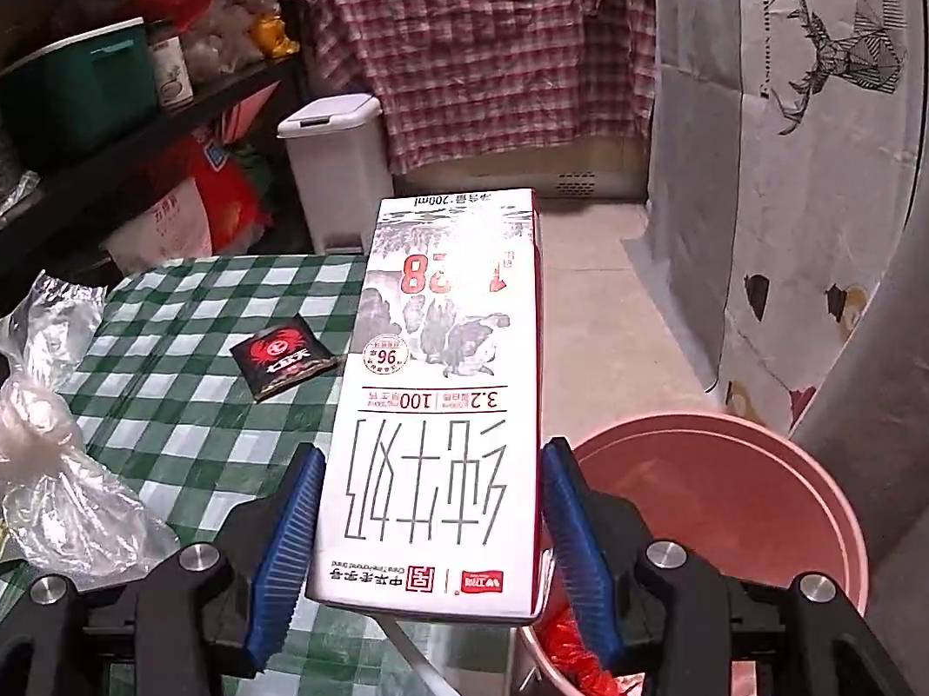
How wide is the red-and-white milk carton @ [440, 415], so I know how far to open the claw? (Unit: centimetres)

Roughly 5 centimetres.

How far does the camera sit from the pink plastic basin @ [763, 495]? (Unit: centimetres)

Looks like 35 centimetres.

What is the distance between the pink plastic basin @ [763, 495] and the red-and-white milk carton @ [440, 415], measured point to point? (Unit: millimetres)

Straight line: 370 millimetres.

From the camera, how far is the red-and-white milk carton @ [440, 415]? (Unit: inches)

Maybe 5 inches.

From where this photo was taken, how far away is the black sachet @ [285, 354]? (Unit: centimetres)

Around 43 centimetres.

